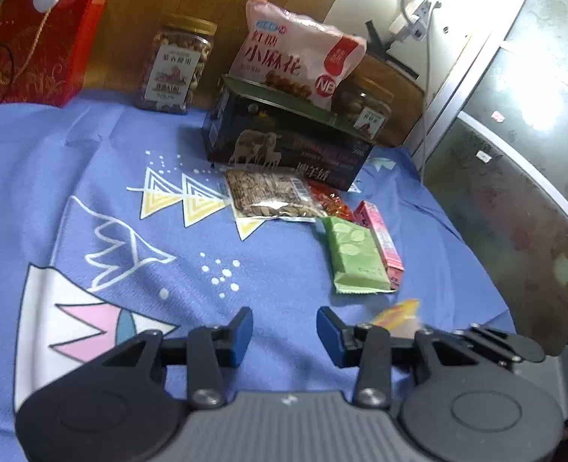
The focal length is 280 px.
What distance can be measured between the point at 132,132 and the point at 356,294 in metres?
0.296

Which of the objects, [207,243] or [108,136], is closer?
[207,243]

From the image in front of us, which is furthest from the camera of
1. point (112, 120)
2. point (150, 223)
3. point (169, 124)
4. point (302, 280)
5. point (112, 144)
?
point (169, 124)

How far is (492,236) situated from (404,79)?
1.411ft

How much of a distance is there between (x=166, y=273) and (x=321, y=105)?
0.426 metres

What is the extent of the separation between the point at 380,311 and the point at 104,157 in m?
0.284

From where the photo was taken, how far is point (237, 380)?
13.3cm

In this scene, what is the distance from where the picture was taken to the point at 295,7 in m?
0.392

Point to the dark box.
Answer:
[286,141]

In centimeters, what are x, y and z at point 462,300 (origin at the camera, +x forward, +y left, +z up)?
(31.1, -24.1, -9.1)

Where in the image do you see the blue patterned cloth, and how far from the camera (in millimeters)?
(95, 148), 213 millimeters

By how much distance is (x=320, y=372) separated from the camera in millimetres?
157

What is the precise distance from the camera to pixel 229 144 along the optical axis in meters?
0.285

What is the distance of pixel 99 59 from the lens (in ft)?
1.065

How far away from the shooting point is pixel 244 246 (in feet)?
0.711

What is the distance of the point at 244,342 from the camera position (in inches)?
4.32

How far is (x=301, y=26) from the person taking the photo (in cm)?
37.6

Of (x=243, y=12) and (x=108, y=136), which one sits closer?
(x=108, y=136)

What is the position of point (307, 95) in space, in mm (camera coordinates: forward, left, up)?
(447, -40, 239)
